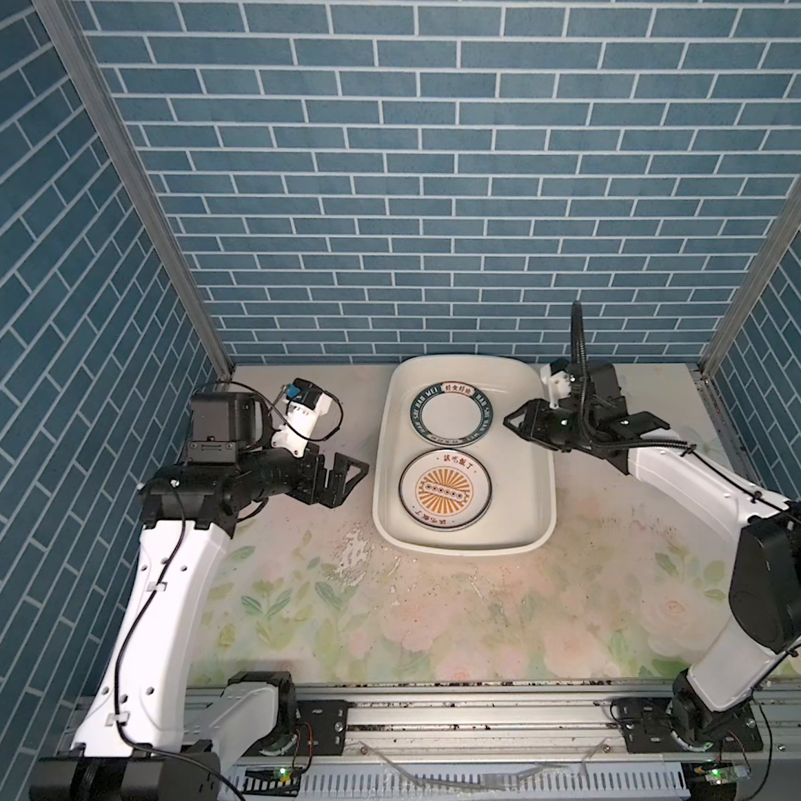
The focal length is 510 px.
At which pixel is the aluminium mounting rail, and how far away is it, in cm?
(420, 731), 76.4 cm
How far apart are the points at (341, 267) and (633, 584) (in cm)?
84.1
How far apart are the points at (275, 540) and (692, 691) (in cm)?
71.5
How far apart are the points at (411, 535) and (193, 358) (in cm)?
64.7
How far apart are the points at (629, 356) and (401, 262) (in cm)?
61.1
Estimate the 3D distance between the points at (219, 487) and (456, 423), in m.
0.664
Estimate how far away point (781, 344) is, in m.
1.012
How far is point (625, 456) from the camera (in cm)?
64.8
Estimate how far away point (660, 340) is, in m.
1.225
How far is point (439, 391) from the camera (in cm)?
115.3
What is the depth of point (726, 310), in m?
1.155
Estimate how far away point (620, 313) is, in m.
1.159
